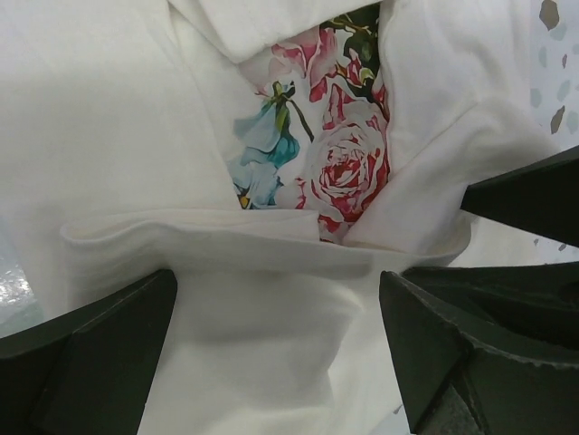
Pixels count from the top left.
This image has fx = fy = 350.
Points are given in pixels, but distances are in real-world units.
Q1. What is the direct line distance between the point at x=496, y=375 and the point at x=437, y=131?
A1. 15.6 centimetres

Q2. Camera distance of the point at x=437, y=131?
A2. 19.3 centimetres

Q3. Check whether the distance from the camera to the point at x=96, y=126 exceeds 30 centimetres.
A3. no

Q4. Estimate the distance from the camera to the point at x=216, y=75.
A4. 14.2 centimetres

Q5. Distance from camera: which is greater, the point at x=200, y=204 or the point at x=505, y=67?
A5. the point at x=505, y=67

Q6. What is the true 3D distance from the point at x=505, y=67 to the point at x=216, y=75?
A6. 18.1 centimetres

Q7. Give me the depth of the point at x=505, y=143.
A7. 19.3 centimetres

